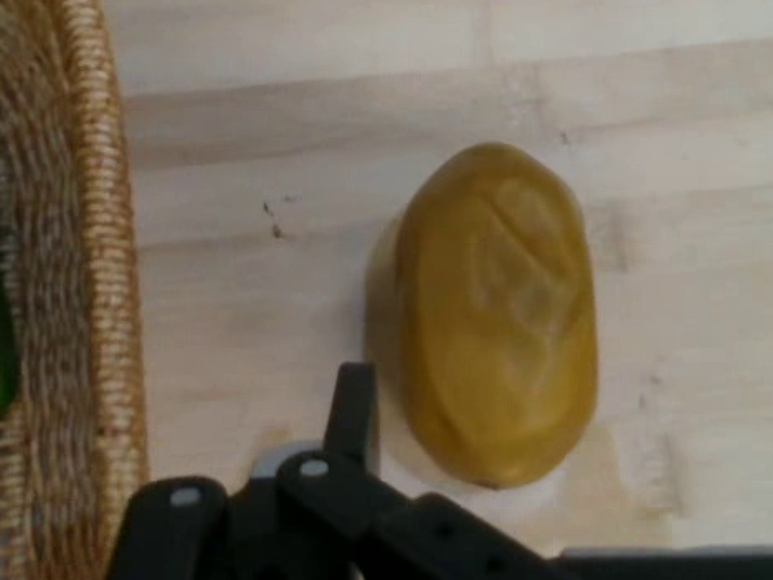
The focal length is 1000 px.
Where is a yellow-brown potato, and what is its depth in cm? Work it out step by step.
Pixel: (494, 266)
Edges: (488, 144), (505, 486)
Apparent span = sqrt((505 - 488)^2 + (486 - 144)^2) = 342 px
Physical span ≈ 9.0 cm
Distance = focal length * physical span / apparent span = 1000 * 9.0 / 342 = 26.3 cm
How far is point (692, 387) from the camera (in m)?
0.298
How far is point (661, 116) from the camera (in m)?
0.321
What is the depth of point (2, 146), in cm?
30.1
